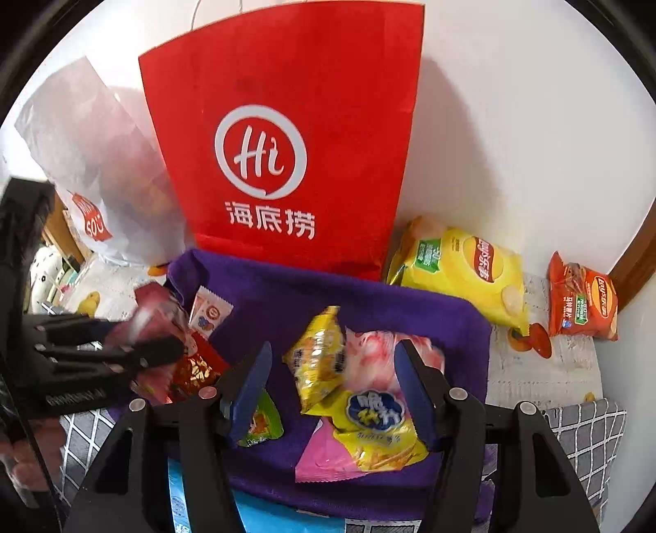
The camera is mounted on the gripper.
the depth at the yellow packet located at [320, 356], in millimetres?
~154 mm

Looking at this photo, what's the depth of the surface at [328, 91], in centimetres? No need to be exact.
~12 cm

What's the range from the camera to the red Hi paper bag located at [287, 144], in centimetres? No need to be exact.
~16 cm

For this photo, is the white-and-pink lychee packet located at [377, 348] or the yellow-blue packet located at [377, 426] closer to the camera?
the yellow-blue packet

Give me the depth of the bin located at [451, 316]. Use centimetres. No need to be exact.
~23 cm

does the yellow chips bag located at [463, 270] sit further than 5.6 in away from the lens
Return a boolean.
true

